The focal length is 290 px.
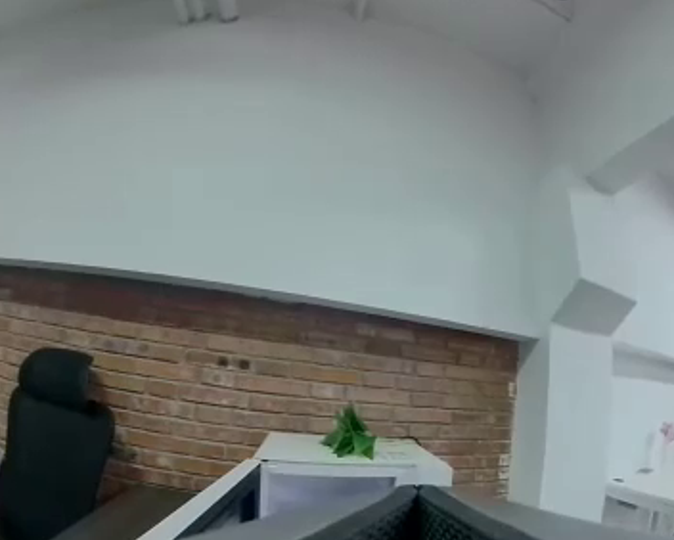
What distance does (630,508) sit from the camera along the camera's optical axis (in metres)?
0.613

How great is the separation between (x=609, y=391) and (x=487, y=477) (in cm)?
67.6

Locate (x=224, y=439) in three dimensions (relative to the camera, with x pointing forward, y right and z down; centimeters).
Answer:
(81.7, -38.1, 50.5)

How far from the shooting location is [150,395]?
850 millimetres

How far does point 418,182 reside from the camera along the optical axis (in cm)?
110.4

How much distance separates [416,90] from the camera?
1.332 meters

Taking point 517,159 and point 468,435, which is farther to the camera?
point 517,159

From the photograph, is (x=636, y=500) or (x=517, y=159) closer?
(x=636, y=500)

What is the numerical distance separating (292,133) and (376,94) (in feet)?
1.479

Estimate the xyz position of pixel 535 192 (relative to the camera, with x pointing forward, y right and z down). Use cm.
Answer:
(119.3, 90.5, -42.3)

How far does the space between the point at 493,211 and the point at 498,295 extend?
378 mm

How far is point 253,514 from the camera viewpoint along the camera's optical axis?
41.7cm

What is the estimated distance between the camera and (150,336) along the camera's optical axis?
36.33 inches

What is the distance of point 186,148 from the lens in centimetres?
105.2

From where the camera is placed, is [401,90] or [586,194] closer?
[586,194]

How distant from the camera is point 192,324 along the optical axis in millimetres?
949

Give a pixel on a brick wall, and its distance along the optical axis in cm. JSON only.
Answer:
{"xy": [190, 382], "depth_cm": 88.0}

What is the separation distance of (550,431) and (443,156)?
3.916 ft

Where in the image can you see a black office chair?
(56, 439)
